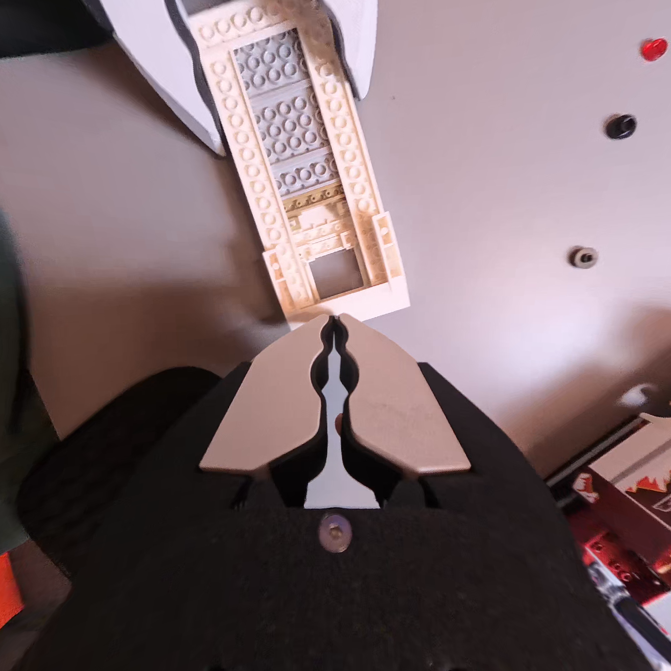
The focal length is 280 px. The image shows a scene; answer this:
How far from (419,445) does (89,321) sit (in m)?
0.213

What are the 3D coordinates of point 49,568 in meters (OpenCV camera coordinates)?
(-1.212, 0.988, 1.194)

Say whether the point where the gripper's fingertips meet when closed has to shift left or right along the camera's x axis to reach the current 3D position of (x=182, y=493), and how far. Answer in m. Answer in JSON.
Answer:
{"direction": "left", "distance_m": 0.032}

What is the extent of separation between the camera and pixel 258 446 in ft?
0.225

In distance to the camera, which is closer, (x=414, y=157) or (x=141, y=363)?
(x=414, y=157)

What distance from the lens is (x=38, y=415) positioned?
0.637 ft

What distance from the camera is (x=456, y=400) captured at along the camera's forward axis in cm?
8.1

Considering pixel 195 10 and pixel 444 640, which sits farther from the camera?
pixel 195 10

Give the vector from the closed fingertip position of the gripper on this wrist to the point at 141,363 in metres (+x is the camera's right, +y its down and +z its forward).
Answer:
(-0.126, 0.027, 0.039)

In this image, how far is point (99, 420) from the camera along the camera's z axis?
0.175 meters

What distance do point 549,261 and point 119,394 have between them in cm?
27.6

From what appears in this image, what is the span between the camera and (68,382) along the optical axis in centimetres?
18.9

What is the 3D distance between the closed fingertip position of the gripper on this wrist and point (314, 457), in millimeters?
83

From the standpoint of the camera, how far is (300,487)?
0.074 m

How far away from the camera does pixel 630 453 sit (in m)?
0.152

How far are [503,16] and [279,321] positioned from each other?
0.625ft

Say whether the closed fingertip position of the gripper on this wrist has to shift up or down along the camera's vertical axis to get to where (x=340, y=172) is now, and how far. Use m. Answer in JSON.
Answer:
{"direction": "up", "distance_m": 0.075}

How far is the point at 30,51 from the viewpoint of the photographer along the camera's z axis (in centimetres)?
15.3

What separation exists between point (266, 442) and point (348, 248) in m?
0.119

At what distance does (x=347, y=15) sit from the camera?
11.3cm

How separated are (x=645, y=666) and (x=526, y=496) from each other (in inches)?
0.92

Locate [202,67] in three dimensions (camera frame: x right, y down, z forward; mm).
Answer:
(-64, -129, 136)

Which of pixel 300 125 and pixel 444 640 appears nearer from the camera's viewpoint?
pixel 444 640

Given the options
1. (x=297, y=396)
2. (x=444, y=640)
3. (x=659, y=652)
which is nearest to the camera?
(x=444, y=640)

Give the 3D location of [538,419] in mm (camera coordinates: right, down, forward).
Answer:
(123, 51, 171)

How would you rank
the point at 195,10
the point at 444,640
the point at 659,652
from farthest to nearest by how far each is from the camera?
1. the point at 195,10
2. the point at 659,652
3. the point at 444,640

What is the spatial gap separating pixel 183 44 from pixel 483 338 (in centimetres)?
19.5
